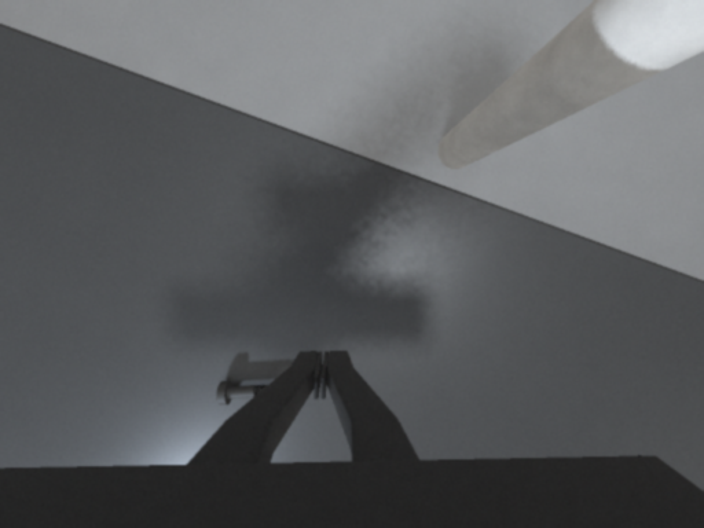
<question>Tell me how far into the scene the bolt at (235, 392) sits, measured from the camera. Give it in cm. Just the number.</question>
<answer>21.6</answer>
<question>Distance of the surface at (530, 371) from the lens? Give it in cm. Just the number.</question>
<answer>22.8</answer>
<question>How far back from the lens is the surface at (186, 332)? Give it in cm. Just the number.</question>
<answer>22.2</answer>
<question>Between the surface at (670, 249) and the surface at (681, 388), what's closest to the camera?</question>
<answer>surface at (681, 388)</answer>
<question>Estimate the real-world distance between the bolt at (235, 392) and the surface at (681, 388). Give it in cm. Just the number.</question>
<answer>30.9</answer>
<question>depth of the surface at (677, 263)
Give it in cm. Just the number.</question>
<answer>84.6</answer>
